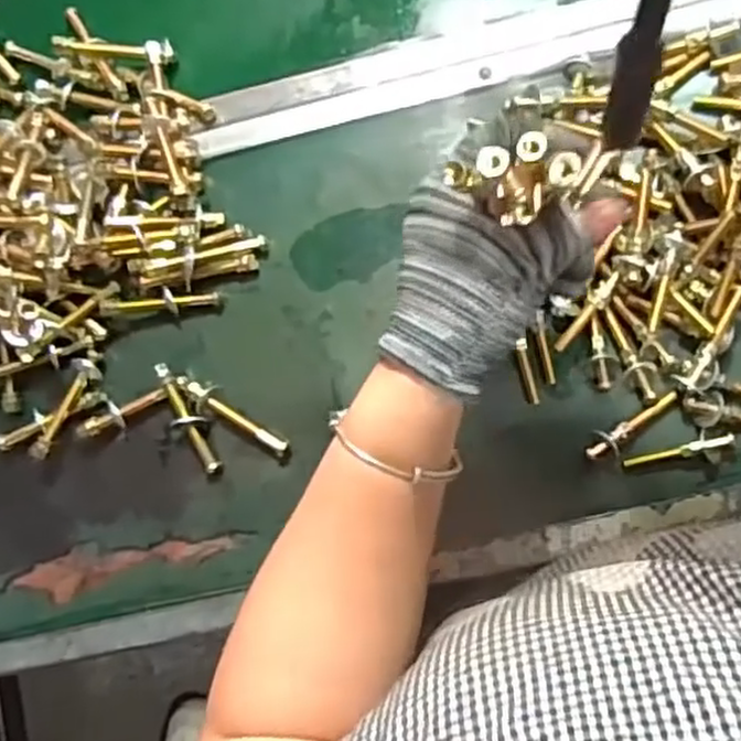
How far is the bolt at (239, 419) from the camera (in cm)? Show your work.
Endpoints: (177, 378), (289, 450)
Real size ≈ 8.0 cm
Size in the image = sqrt((289 - 177)^2 + (450 - 378)^2) = 133 px
Focal length ≈ 800 px
Distance = focal length * real size / size in the image = 800 * 8.0 / 133 = 48.1 cm
